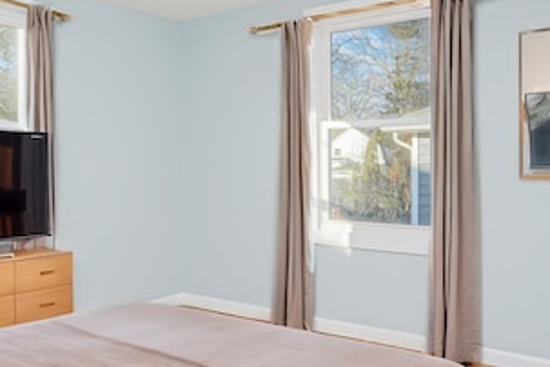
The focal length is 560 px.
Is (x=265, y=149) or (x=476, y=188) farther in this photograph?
(x=265, y=149)

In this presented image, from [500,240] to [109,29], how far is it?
10.9 feet

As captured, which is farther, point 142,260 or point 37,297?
point 142,260

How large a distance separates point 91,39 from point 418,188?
2766 millimetres

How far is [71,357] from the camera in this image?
2018 millimetres

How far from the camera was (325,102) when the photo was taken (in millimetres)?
4408

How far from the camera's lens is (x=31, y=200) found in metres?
3.80

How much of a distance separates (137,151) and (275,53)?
1.44 metres

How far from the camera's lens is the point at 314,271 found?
14.5 feet

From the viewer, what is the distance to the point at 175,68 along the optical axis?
513cm

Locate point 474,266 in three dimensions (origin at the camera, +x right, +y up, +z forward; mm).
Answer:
(1261, -517, 3703)

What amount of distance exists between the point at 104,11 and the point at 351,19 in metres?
1.99

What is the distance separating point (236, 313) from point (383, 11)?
8.92ft

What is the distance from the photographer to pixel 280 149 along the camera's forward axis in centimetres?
447

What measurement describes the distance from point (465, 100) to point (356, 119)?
863 millimetres

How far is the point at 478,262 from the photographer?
3.71 meters

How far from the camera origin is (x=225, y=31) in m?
4.86

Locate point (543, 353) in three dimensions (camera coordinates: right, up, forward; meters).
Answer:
(1.60, -1.01, 3.54)

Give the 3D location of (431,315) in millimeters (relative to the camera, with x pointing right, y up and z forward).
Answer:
(1010, -853, 3805)

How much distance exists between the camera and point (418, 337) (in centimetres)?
398

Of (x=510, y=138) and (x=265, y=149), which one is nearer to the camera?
(x=510, y=138)
